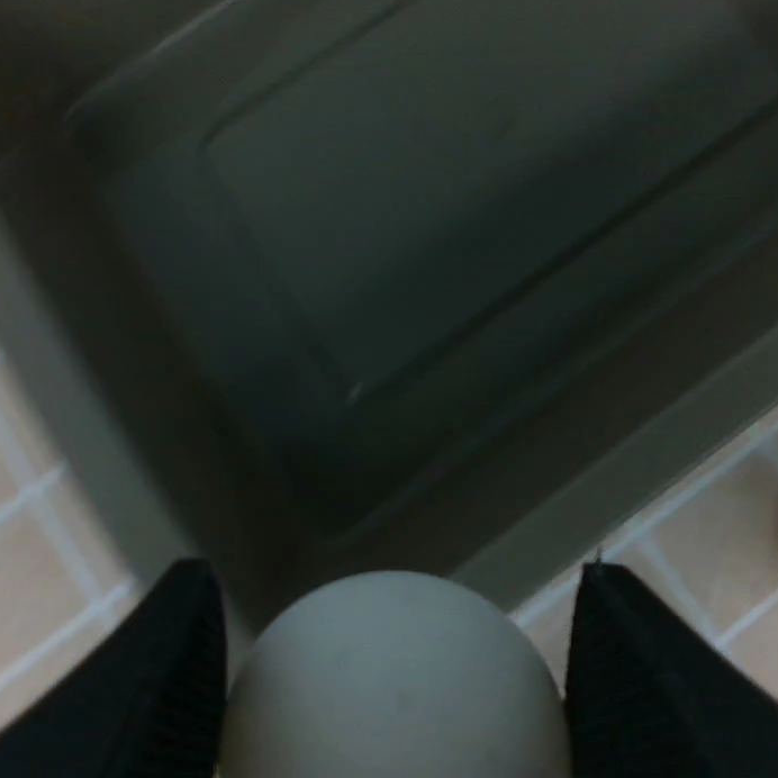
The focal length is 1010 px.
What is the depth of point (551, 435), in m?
0.266
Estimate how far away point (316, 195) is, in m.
0.315
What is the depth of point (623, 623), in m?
0.097
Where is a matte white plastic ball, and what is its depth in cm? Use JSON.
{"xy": [395, 678], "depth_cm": 9.6}
